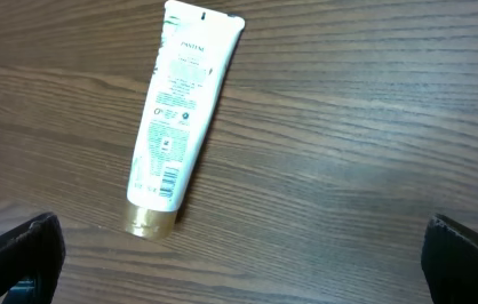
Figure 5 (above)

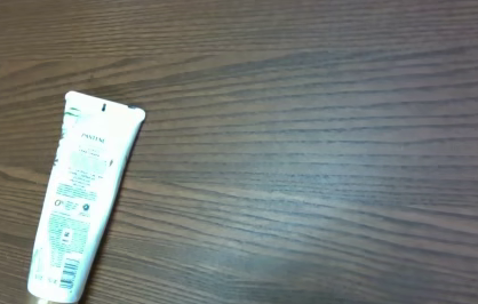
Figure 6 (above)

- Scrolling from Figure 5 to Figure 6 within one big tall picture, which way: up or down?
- Up
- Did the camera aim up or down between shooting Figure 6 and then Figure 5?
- Down
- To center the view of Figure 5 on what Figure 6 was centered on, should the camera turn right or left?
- Right
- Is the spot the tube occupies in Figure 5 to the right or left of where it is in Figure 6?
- Right
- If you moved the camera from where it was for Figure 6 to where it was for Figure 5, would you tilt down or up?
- Down
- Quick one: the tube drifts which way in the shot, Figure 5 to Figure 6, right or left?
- Left
